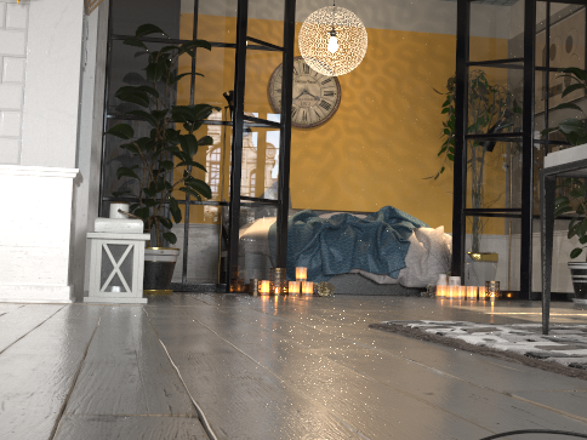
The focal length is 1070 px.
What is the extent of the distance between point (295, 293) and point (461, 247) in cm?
139

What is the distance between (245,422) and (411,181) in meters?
9.56

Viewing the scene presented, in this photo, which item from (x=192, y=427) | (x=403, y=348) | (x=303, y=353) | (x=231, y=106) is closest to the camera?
(x=192, y=427)

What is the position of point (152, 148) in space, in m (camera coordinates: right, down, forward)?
(-0.91, -0.47, 7.01)

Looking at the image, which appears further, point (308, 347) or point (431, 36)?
point (431, 36)

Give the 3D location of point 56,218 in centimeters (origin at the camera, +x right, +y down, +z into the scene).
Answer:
(-104, -1, 481)

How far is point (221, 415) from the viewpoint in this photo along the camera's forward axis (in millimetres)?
1293

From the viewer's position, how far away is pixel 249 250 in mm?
7432

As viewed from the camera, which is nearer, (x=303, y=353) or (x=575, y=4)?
(x=303, y=353)

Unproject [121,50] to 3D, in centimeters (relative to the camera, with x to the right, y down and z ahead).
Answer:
(-121, -121, 766)

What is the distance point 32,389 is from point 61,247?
3.38 m

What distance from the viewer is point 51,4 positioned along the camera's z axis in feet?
15.8

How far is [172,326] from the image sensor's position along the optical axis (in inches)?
127

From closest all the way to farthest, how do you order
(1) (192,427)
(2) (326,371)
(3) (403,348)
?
(1) (192,427)
(2) (326,371)
(3) (403,348)

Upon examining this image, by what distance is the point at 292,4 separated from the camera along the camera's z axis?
7.83 metres

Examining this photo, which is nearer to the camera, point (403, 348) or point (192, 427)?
point (192, 427)

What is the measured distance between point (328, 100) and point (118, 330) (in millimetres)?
7804

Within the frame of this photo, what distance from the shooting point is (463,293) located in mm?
7708

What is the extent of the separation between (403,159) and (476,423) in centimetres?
949

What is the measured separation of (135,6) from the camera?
769 centimetres

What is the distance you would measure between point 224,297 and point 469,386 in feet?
16.0

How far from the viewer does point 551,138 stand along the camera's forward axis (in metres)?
8.14

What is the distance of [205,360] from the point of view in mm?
2041
